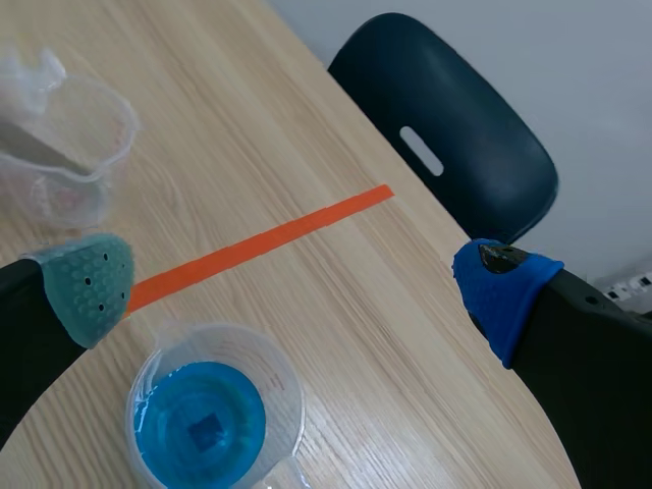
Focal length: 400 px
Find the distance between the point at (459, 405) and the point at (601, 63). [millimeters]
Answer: 1033 millimeters
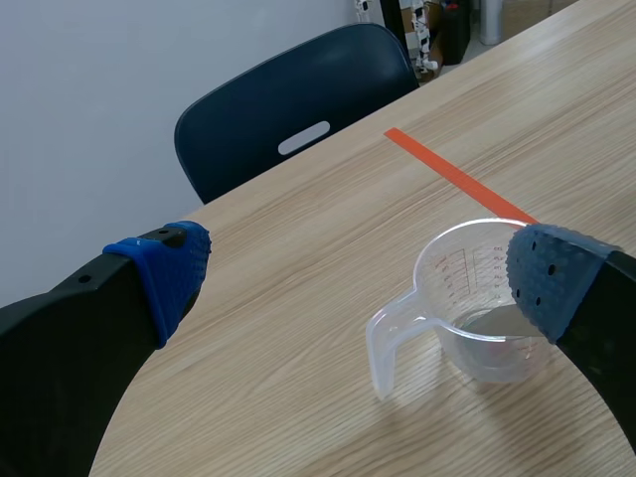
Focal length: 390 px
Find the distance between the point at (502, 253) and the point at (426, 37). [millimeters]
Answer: 2043 millimeters
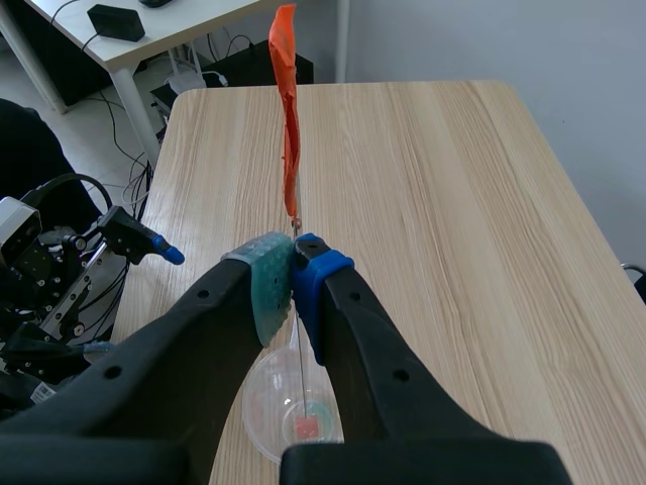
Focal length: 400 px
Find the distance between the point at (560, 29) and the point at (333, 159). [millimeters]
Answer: 602 millimeters
